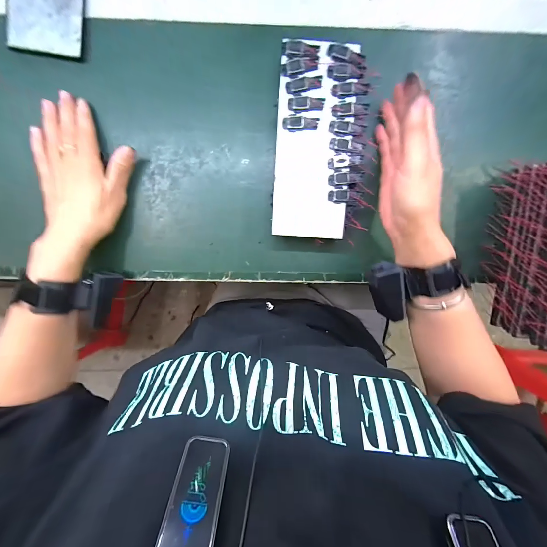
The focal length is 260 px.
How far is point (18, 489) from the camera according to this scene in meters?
0.176

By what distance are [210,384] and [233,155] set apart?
25.9 centimetres

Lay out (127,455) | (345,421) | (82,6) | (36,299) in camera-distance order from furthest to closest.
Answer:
(82,6)
(36,299)
(345,421)
(127,455)

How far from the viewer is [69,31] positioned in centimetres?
29.1

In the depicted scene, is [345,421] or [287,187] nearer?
[345,421]

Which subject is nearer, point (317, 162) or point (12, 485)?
point (12, 485)

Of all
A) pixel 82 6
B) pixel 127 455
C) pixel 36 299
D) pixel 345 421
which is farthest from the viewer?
pixel 82 6

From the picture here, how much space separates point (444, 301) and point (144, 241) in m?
0.352

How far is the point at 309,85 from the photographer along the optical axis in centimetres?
27.7

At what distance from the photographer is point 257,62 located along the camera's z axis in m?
0.331

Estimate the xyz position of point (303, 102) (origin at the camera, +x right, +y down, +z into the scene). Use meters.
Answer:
(0.031, -0.180, 0.277)

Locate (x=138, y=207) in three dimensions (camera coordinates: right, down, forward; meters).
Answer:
(-0.166, -0.081, 0.324)

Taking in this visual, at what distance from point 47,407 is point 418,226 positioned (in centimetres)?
38.1

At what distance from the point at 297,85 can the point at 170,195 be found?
0.189 m

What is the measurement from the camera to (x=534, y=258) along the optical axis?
0.300 meters

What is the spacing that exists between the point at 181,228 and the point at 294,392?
235 mm

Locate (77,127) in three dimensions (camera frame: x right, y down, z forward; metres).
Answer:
(-0.222, -0.166, 0.299)

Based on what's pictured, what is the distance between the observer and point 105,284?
1.017ft

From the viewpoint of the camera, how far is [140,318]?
1039mm

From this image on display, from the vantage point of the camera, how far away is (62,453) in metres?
0.203

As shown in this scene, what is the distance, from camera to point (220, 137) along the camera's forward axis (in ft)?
1.079

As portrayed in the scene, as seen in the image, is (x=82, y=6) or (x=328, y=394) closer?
(x=328, y=394)

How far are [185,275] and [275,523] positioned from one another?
0.875 feet
